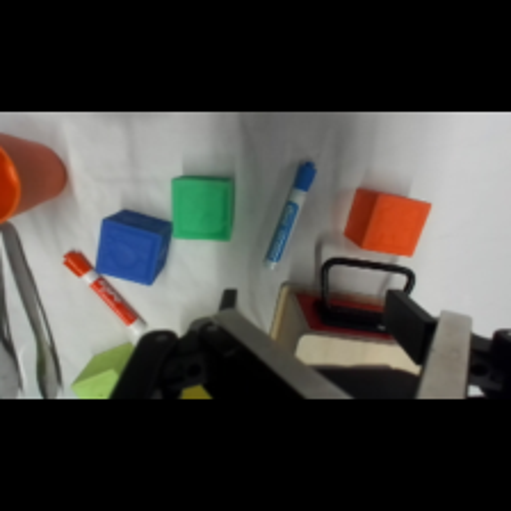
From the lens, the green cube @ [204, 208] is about 25.5 centimeters away.
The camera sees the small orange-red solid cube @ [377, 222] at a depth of 26.4 centimeters.
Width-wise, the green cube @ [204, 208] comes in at 5.4 centimeters.
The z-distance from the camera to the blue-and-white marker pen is 28.4 centimeters.
